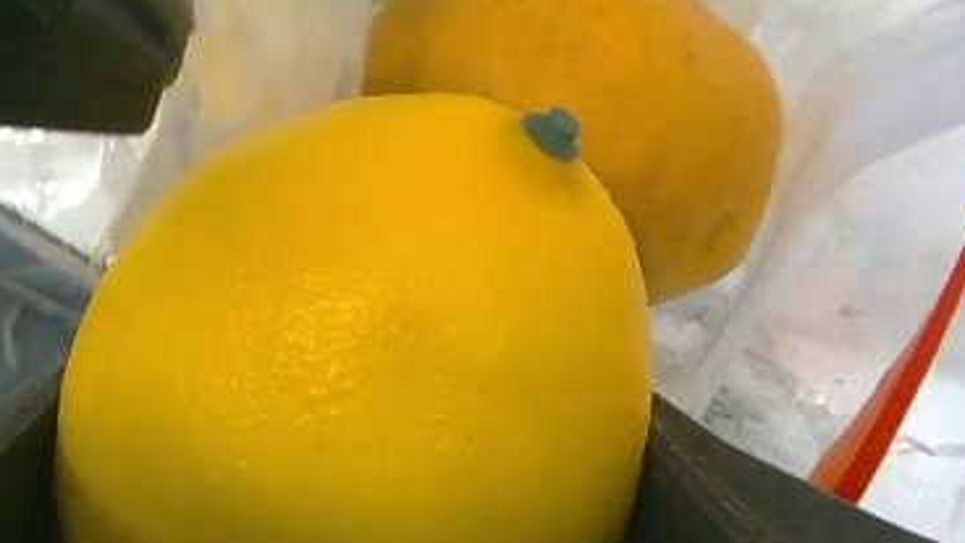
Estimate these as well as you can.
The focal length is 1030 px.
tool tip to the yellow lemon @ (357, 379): 5.2 centimetres
